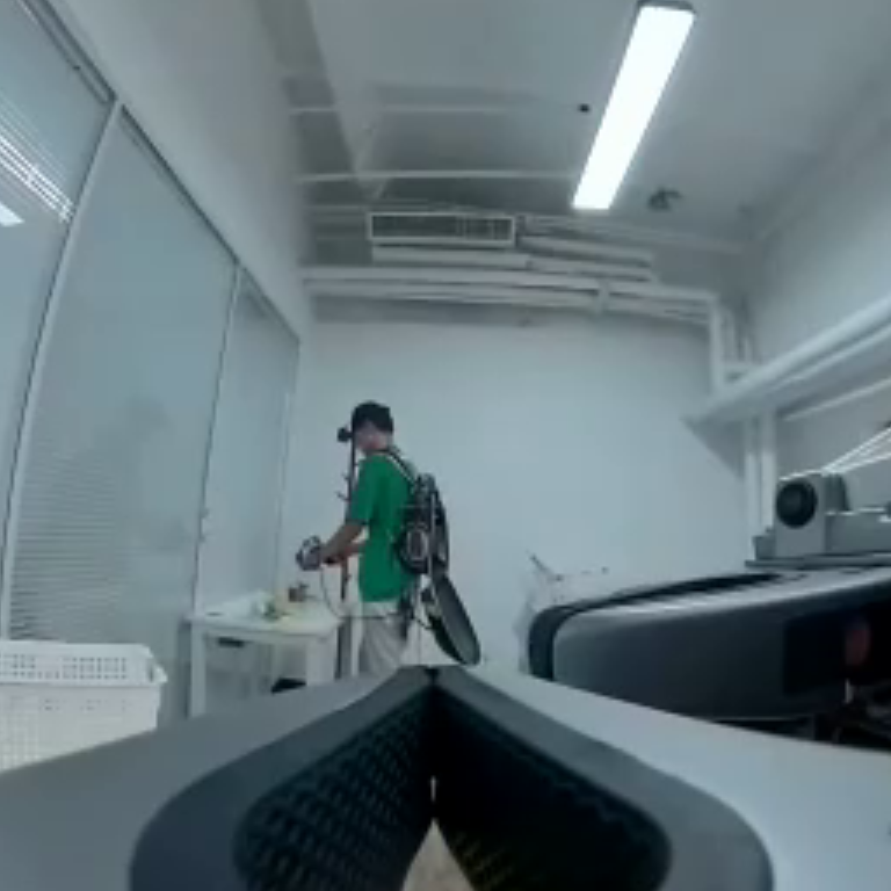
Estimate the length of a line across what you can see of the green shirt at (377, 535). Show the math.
True span: about 66.6 cm
Endpoints: (375, 600), (381, 454)
Span in the image = sqrt((381 - 375)^2 + (600 - 454)^2) = 146 px
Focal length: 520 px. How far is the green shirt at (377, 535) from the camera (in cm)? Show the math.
Distance = focal length * true span / span in the image = 520 * 66.6 / 146 = 237.2 cm
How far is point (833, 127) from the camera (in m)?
2.288
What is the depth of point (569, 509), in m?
3.290
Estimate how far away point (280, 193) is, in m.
2.840
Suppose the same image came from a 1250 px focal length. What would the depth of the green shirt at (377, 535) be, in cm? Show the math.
Distance = focal length * true span / span in the image = 1250 * 66.6 / 146 = 570.2 cm
